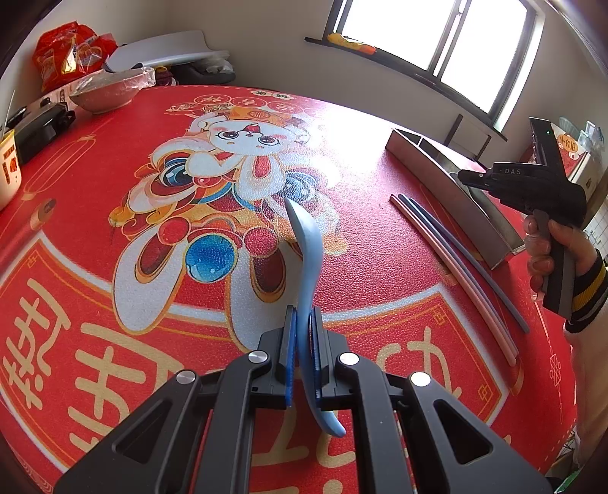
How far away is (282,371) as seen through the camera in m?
0.08

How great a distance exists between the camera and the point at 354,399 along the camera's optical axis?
0.07 m

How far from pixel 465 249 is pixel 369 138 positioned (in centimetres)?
26.8

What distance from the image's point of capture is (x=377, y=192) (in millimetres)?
248

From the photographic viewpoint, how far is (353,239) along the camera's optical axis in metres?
0.19

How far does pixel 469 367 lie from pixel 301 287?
14.9cm

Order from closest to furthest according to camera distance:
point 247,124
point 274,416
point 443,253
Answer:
point 274,416, point 443,253, point 247,124

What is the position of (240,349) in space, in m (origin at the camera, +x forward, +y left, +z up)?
(0.114, 0.033, -0.051)

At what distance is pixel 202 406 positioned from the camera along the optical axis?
0.209ft

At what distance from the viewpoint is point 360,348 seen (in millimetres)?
129

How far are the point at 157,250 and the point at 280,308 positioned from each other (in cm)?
9.1

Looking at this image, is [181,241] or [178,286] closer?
[178,286]

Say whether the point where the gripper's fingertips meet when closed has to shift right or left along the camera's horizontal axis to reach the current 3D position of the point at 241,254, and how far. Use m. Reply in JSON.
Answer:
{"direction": "left", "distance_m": 0.040}

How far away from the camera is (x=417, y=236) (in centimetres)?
21.5

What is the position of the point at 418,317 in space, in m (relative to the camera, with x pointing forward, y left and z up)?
(0.152, -0.085, -0.047)

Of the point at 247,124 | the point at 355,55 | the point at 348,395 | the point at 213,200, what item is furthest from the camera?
the point at 355,55

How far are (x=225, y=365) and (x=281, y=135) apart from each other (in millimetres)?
285

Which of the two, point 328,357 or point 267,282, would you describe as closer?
point 328,357

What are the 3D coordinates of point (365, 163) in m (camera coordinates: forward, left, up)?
(0.292, -0.085, 0.120)

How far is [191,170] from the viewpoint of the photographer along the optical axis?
19.9 cm

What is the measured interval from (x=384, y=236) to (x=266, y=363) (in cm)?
16.0

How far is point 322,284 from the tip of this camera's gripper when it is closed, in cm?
3.0

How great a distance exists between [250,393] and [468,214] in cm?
30.3

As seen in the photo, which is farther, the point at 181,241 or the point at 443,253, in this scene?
the point at 443,253

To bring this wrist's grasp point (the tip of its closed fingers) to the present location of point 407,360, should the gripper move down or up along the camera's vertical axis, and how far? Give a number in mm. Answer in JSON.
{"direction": "down", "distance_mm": 34}

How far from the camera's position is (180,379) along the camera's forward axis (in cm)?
6.4

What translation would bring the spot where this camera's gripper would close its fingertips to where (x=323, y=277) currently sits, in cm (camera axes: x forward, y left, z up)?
(2.6, -1.5, 1.9)
